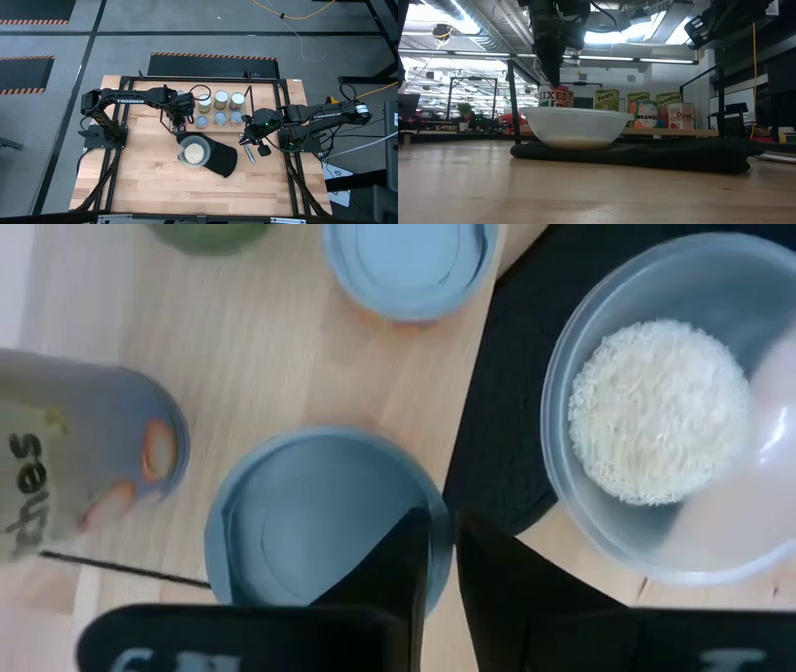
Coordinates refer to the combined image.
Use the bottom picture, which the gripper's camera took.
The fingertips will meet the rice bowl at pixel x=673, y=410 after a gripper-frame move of 5.4 inches right, 0.1 inches up and 4.5 inches forward.
